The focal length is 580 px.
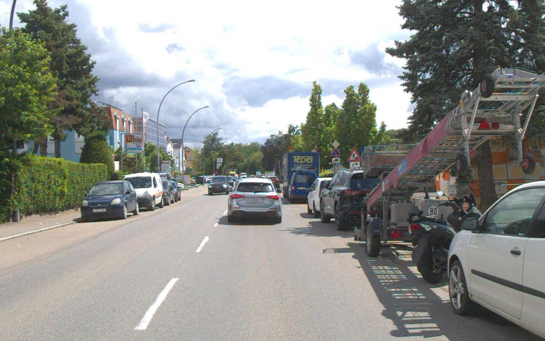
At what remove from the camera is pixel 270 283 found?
844cm

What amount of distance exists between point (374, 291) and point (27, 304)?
177 inches

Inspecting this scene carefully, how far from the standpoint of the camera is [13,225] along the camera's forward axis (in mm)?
19342

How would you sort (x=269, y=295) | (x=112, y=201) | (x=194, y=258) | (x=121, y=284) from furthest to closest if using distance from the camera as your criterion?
(x=112, y=201)
(x=194, y=258)
(x=121, y=284)
(x=269, y=295)

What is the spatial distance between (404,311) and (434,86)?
48.7ft

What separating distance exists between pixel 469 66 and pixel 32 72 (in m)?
14.9

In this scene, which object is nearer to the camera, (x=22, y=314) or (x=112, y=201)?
(x=22, y=314)

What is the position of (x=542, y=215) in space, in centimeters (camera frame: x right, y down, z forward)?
(230, 36, 499)

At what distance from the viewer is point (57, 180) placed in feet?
80.9

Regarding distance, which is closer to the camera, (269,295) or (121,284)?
(269,295)

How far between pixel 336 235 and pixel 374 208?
6.31 ft

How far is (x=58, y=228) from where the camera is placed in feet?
62.3

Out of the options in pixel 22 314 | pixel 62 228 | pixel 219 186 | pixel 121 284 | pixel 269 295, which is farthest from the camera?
pixel 219 186

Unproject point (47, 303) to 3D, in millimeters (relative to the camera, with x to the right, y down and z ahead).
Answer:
(-2789, 1568, 7144)

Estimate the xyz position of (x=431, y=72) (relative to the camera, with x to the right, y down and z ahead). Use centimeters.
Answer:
(551, -323, 2026)

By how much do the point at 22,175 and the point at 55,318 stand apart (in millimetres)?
15957

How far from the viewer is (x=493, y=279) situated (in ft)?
18.6

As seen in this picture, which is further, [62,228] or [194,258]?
[62,228]

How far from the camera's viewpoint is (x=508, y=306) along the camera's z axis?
17.7 feet

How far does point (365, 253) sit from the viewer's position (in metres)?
11.6

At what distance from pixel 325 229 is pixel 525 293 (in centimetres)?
1199

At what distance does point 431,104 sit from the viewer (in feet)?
60.7

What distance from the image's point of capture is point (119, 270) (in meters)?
9.55
